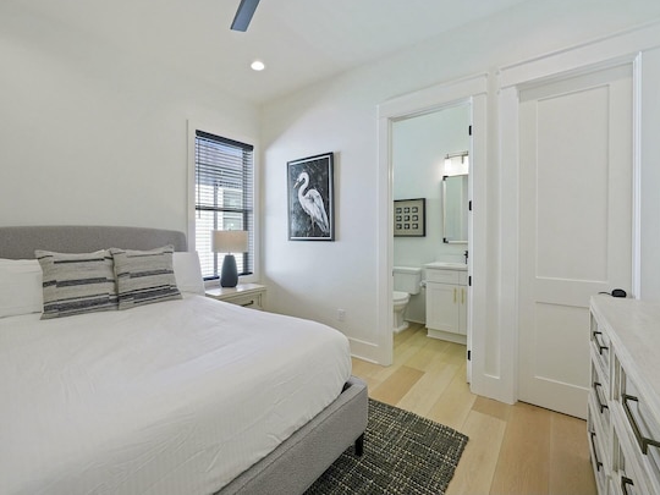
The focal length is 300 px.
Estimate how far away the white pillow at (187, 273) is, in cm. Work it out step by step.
Edges: (183, 251), (192, 293)
Real span ≈ 36.9 cm
Apparent span = √((192 − 183)² + (293 − 251)²) = 43 px
Depth = focal length × real span ÷ apparent span = 300 × 36.9 ÷ 43 = 257.4 cm
